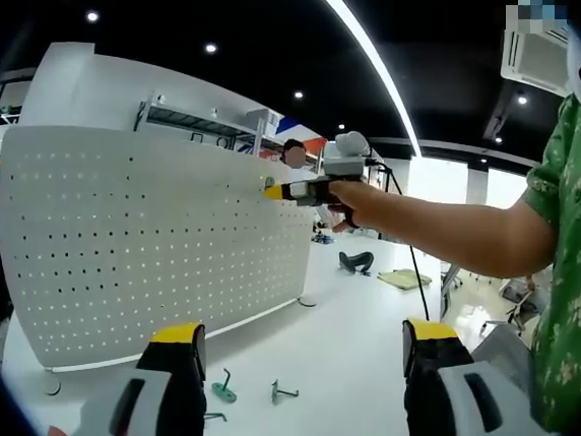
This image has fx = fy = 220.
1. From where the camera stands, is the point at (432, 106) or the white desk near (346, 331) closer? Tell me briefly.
the white desk near (346, 331)
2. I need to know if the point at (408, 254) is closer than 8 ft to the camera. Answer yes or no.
yes
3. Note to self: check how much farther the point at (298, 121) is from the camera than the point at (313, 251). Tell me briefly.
Looks like 9.8 ft.
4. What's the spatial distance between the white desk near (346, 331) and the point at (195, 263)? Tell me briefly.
Close to 1.3 ft.
